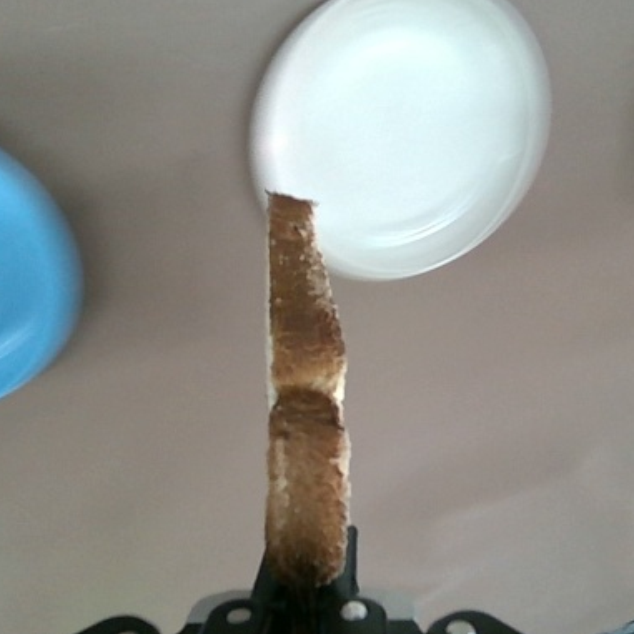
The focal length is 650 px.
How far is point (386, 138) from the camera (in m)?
0.433
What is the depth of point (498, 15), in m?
0.416
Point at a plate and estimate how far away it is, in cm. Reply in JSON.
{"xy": [403, 105], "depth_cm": 42.8}
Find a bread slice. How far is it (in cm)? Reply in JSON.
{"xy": [307, 516], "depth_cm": 12.4}
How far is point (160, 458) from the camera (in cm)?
51.8
